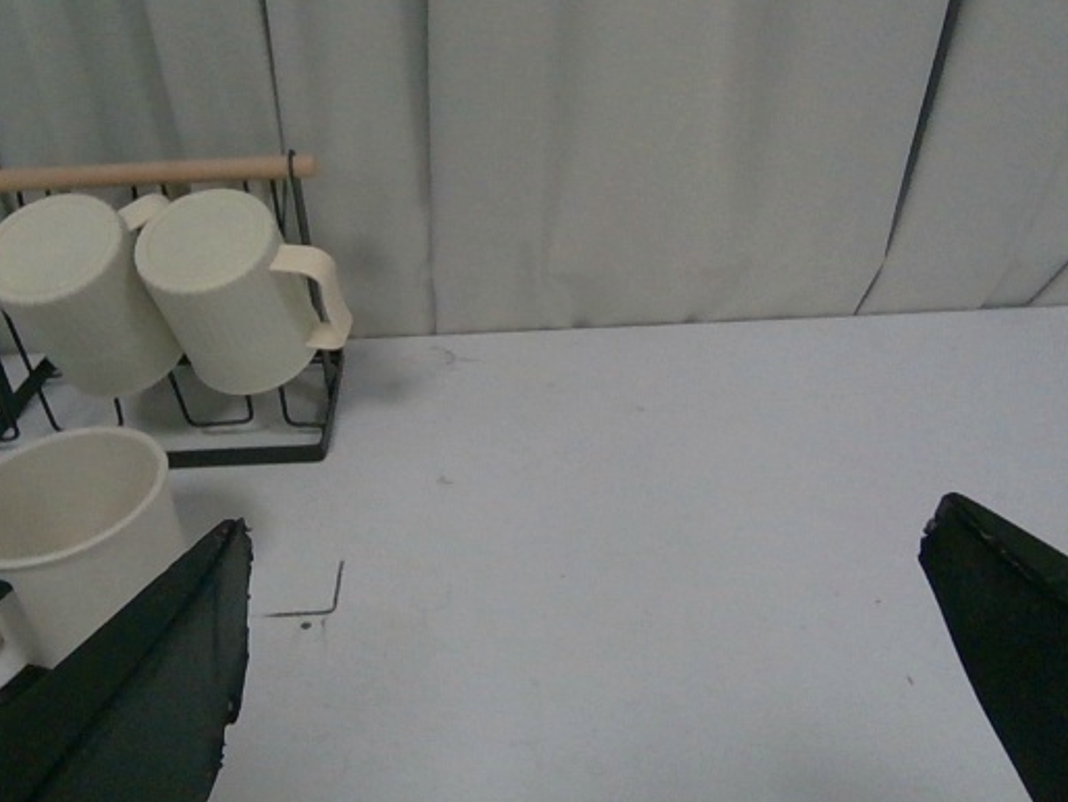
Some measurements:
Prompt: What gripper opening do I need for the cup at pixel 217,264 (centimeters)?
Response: 8.3 cm

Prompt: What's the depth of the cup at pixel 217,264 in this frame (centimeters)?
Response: 42.5 cm

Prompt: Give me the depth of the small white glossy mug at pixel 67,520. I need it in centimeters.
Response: 42.0 cm

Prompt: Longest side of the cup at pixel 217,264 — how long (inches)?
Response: 4.6 in

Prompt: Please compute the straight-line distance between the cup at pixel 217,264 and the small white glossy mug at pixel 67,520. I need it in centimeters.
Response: 15.1 cm

